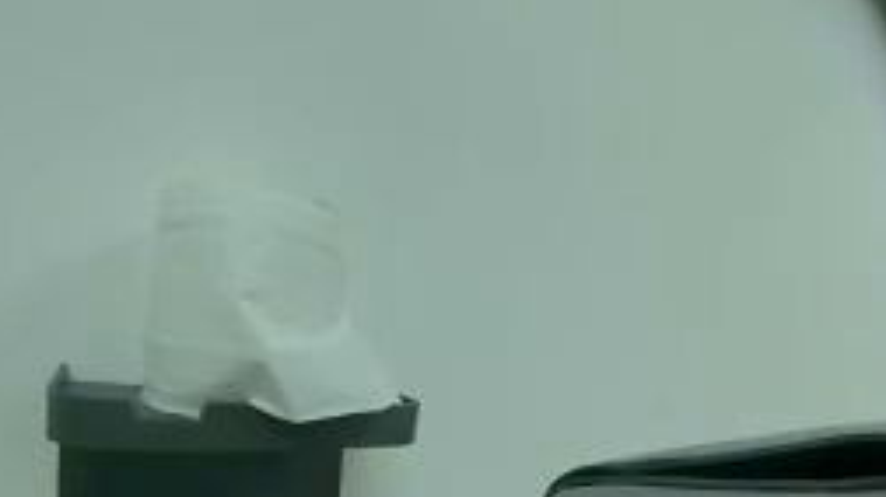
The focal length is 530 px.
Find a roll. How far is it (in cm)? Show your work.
Position in the image: (243, 302)
Opposite edges: (268, 413), (281, 186)
Apparent size = √((281 − 268)² + (413 − 186)²) = 227 px
True size ≈ 9.6 cm
Distance from the camera = focal length × true size / apparent size = 530 × 9.6 / 227 = 22.4 cm
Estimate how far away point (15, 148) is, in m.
0.25
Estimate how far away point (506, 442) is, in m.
0.39
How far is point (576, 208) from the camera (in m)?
0.44
